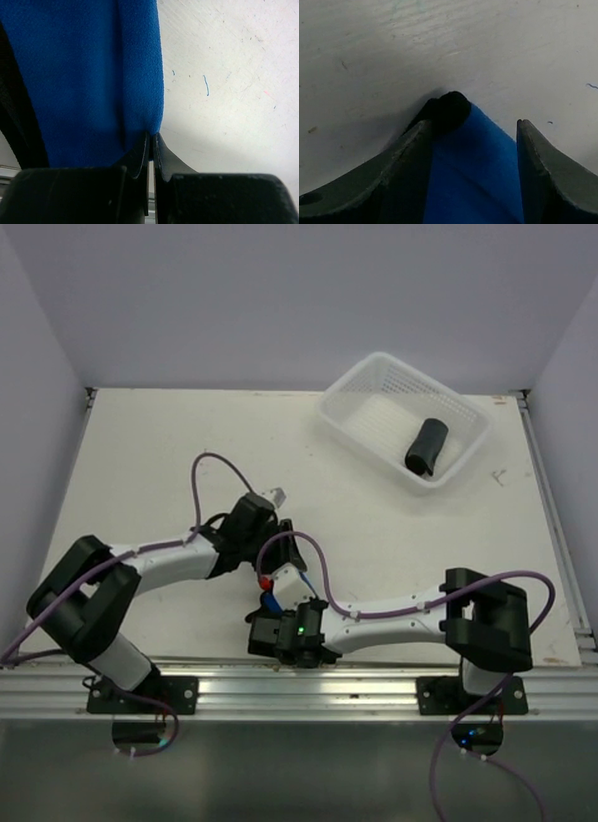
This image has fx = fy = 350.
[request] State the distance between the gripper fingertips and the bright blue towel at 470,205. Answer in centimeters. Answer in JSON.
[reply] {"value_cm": 5.9}
